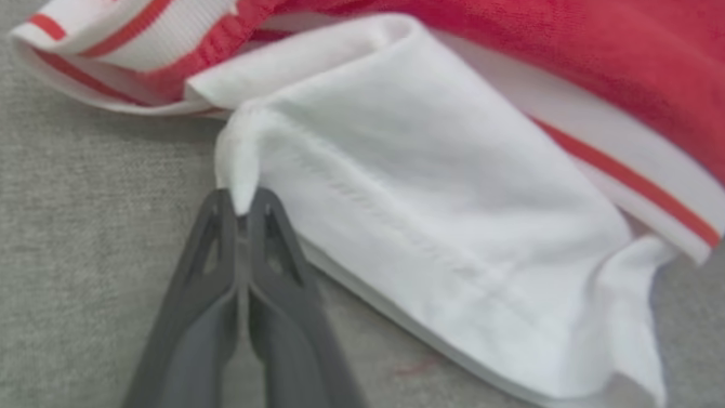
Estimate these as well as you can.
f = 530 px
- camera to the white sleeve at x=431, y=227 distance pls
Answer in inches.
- Approx. 4.2 in.
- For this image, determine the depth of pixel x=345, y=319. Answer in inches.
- Approx. 4.5 in.
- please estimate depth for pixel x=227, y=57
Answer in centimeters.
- Approx. 10.1 cm.
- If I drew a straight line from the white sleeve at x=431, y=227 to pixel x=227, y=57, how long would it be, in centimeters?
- Approx. 5.2 cm.
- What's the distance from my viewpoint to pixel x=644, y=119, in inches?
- Approx. 4.7 in.
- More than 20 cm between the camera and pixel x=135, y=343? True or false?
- False.
